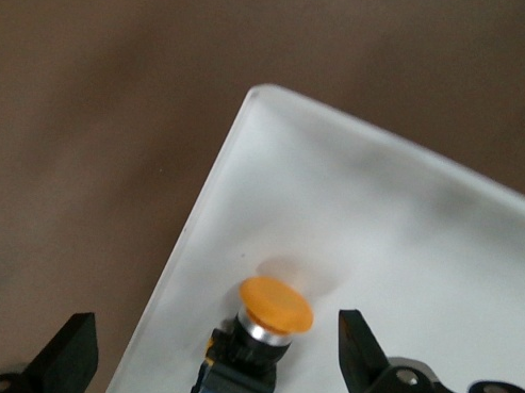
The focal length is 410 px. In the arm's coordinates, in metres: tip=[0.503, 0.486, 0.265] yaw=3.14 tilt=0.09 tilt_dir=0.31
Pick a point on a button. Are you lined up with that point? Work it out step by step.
Button: pixel (215, 344)
Spot straight below the gripper: (239, 240)
Error right in the image ≈ -0.013 m
Error up in the image ≈ -0.054 m
Image right, in the arm's axes = (cos(yaw), sin(yaw)) = (cos(3.14), sin(3.14)) = (-1.000, 0.002)
Image up, in the arm's axes = (-sin(yaw), cos(yaw)) = (-0.002, -1.000)
Move = error right × image right + error up × image up = -0.013 × (-1.000, 0.002) + (-0.054) × (-0.002, -1.000) = (0.013, 0.054) m
New position = tip + move = (0.503, 0.486) + (0.013, 0.054) = (0.516, 0.540) m
Distance to move = √(0.013² + 0.054²) = 0.056 m
Lined up (within 0.02 m)? 0.056 ≥ 0.02, so no
